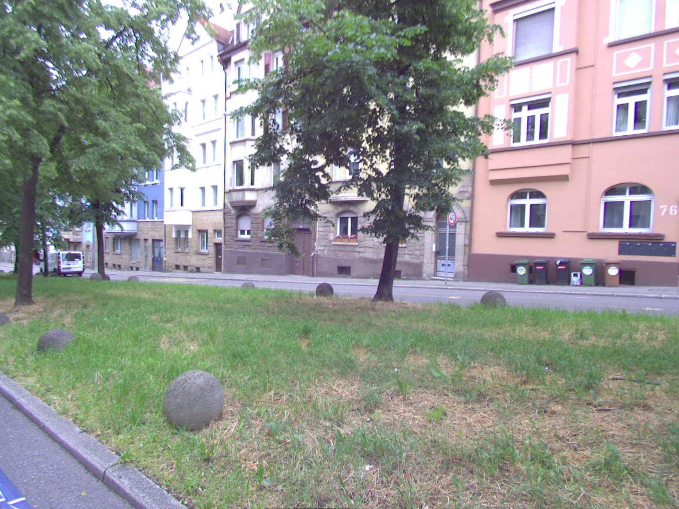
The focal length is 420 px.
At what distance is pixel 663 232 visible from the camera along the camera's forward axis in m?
14.3

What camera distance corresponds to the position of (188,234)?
107 feet

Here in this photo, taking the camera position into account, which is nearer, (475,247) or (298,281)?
(475,247)

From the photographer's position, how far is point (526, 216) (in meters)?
17.1

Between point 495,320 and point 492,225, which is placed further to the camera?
point 492,225

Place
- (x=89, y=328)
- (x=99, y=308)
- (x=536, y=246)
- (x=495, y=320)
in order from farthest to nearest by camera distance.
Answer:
1. (x=536, y=246)
2. (x=99, y=308)
3. (x=89, y=328)
4. (x=495, y=320)

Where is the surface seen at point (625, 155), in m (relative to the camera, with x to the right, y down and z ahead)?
(9.70, -3.27, 14.92)

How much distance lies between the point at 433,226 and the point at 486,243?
10.9 meters

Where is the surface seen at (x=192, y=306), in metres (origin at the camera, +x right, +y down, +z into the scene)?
(-3.16, 1.10, 8.96)

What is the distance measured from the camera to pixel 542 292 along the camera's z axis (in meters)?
14.3

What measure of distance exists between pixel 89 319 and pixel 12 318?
2660 millimetres

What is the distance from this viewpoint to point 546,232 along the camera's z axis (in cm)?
1654

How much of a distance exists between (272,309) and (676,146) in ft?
46.2

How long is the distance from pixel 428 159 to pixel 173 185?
28105mm

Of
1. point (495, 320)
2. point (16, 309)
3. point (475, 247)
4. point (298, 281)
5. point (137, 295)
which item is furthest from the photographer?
point (298, 281)

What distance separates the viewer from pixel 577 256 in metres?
15.9

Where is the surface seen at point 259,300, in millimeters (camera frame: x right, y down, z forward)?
(-1864, 1050, 9735)

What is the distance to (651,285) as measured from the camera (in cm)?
1439

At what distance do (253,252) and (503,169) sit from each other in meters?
16.2

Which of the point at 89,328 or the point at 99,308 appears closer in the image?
the point at 89,328

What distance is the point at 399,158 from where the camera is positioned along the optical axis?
30.2ft

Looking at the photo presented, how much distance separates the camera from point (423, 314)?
7.30 m

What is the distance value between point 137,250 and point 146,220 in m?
3.47
